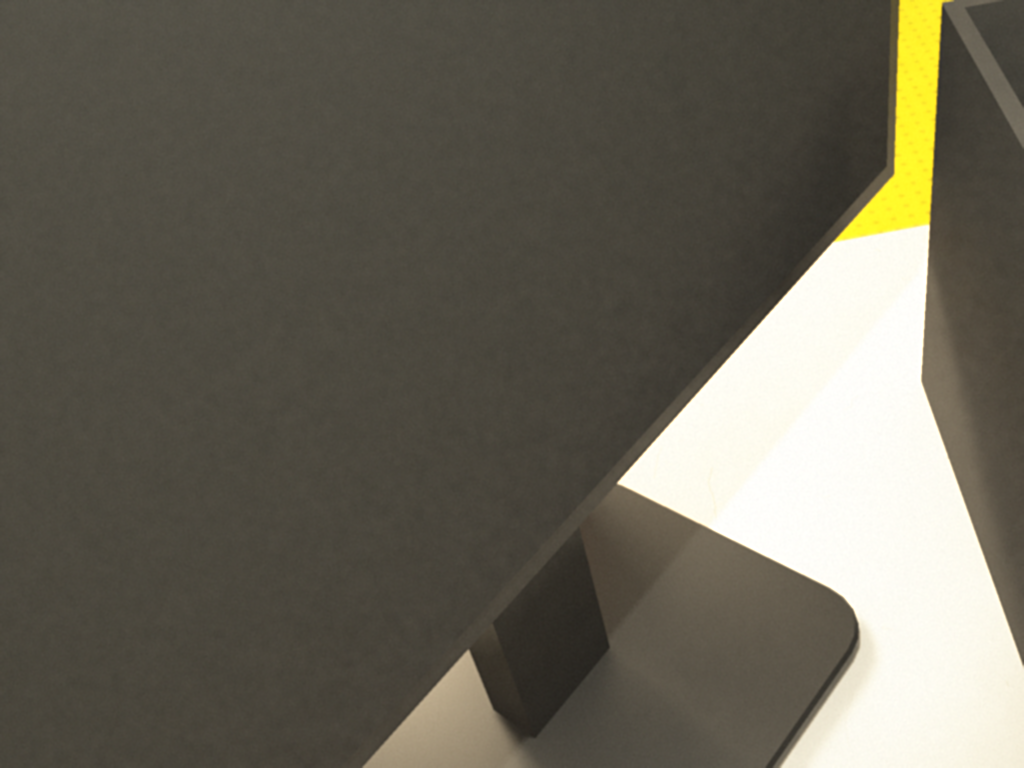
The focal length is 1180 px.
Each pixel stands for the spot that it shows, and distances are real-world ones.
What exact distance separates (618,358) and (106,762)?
0.730ft

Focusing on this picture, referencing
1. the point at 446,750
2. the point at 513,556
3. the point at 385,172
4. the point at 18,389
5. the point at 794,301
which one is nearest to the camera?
the point at 18,389

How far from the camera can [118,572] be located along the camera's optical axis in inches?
11.56

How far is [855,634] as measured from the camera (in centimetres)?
52.5

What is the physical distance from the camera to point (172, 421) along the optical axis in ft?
0.951

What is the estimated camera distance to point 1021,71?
19.58 inches

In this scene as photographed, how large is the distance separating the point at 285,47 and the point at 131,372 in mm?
84

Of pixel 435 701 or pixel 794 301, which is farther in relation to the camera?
pixel 794 301

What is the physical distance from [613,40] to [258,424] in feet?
0.538

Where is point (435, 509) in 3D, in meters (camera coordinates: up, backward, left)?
(-0.041, -0.386, 0.025)

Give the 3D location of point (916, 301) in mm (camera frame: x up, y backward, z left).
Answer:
(47, -677, -231)

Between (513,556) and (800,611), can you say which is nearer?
(513,556)

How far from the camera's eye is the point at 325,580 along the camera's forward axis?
356 mm

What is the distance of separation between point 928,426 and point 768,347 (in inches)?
4.05

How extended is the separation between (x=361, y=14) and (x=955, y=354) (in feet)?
1.185

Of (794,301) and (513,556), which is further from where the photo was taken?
(794,301)

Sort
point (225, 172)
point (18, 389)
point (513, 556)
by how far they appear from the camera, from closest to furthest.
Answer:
point (18, 389), point (225, 172), point (513, 556)

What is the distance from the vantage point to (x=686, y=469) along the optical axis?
62.3cm

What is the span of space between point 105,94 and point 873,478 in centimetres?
45.2

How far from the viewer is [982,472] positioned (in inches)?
20.83

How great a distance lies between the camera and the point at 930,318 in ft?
1.929

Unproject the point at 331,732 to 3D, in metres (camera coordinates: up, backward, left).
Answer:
(-0.113, -0.385, 0.059)

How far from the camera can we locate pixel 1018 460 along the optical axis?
46.9 cm
